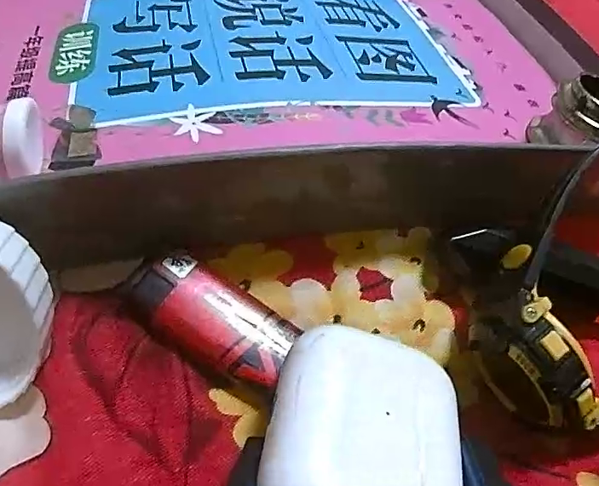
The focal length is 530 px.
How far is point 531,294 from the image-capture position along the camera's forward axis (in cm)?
12.3

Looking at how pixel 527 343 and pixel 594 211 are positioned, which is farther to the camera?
pixel 594 211

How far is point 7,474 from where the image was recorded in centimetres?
10.5

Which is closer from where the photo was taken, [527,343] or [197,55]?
[527,343]

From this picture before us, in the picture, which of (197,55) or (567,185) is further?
(197,55)

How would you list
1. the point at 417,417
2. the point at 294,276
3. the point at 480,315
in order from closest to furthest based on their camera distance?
the point at 417,417
the point at 480,315
the point at 294,276

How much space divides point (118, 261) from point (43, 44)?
13.0cm

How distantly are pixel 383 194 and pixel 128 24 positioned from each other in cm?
15.3

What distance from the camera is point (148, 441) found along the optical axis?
0.119 metres

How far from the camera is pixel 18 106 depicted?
0.137 meters

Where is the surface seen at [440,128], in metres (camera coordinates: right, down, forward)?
(0.054, -0.046, 0.199)

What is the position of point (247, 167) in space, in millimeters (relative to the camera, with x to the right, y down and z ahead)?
(-13, -19, 132)

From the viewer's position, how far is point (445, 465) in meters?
0.097

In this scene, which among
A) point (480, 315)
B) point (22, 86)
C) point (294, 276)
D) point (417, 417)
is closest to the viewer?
point (417, 417)

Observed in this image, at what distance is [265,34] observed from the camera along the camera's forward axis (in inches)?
8.80

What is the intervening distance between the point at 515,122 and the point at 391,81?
0.057m

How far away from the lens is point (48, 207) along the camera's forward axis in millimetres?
122

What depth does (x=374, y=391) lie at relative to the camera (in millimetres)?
108

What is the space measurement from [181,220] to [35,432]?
68 mm

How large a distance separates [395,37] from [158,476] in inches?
8.57

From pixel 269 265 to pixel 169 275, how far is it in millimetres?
32

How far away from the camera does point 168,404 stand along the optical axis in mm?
127

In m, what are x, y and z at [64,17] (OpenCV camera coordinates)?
(-0.117, -0.113, 0.222)
